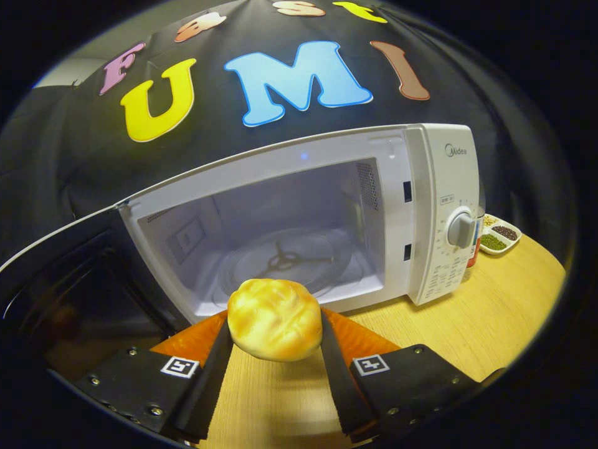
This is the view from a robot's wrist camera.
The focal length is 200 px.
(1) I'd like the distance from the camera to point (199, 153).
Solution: ~47.3 centimeters
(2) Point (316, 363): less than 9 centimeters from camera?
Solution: no
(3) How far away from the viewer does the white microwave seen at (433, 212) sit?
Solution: ~16.6 centimeters
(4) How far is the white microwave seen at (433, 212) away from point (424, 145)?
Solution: ~7.2 centimeters
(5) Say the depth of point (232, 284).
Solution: ~27.1 centimeters
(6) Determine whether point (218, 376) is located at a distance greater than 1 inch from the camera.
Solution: yes
